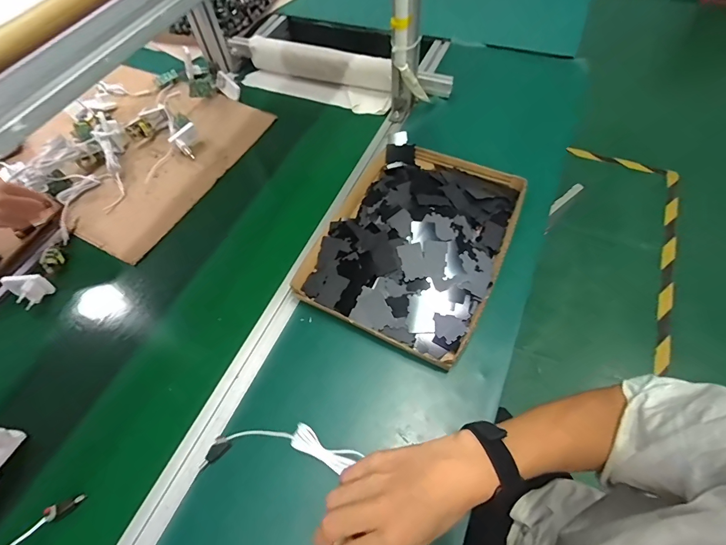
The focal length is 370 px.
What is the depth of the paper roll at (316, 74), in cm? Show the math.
Edges: (251, 60), (391, 85)
True span ~ 31.3 cm
Span in the image = sqrt((391 - 251)**2 + (85 - 60)**2) = 142 px
Depth = focal length * true span / span in the image = 370 * 31.3 / 142 = 81.6 cm
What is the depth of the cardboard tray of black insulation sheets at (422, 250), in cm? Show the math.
Edges: (461, 159), (374, 336)
True span ~ 30.2 cm
Span in the image = sqrt((461 - 374)**2 + (336 - 159)**2) = 197 px
Depth = focal length * true span / span in the image = 370 * 30.2 / 197 = 56.7 cm
